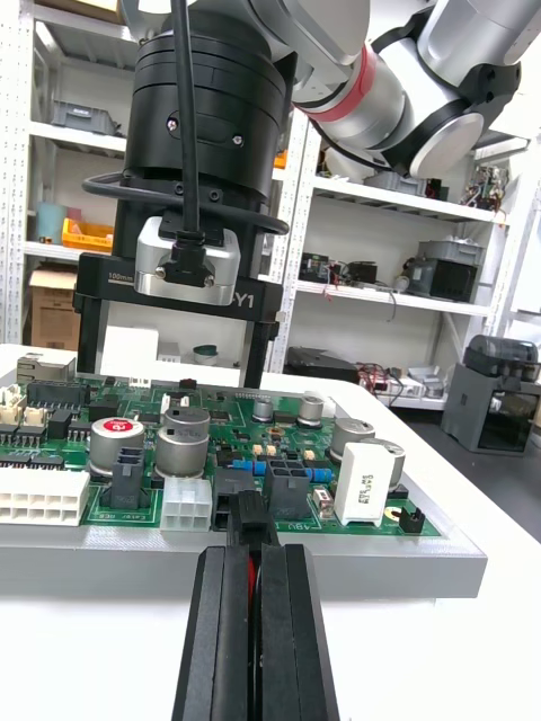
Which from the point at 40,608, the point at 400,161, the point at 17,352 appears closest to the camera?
the point at 40,608

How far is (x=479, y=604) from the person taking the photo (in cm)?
34.2

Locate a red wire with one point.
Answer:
[251,572]

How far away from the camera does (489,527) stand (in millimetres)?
452

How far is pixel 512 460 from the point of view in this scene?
2568mm

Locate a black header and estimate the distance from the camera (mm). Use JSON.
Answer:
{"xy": [290, 488], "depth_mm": 150}

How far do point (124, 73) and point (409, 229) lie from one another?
77.85 inches

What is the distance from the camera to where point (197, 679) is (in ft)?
0.23

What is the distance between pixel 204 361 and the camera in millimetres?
2729

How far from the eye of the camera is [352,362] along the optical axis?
3070 mm

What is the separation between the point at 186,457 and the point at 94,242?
7.949 feet

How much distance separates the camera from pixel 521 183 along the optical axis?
2.65 m

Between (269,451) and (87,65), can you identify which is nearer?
(269,451)

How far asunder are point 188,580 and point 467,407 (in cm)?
287.9

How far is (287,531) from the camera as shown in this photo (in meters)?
0.14

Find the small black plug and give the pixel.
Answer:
(250,512)

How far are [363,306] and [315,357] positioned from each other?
494 mm

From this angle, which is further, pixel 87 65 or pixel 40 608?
pixel 87 65

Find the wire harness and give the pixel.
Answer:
[248, 539]

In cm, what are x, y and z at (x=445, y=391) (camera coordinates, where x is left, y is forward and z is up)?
(-121.2, 298.9, -22.2)

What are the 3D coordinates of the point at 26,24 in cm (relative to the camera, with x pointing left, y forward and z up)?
(108.8, 198.3, 151.9)
